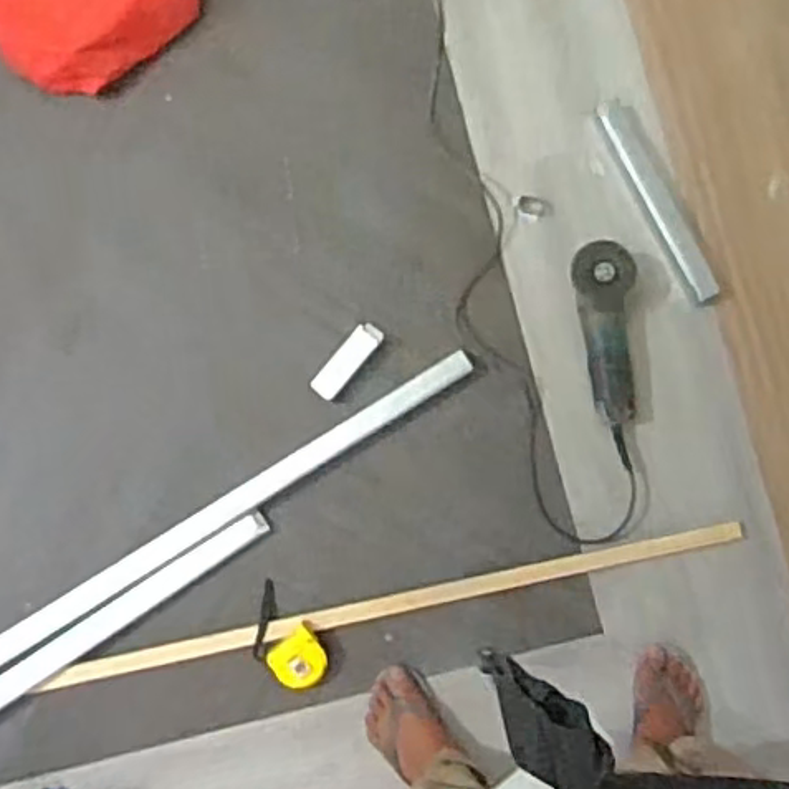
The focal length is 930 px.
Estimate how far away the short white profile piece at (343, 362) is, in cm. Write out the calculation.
Endpoints: (377, 326), (318, 397)
True size ≈ 14.3 cm
Size in pixels = √((377 − 318)² + (397 − 326)²) = 92 px
Depth = focal length × true size / size in pixels = 930 × 14.3 / 92 = 144.6 cm
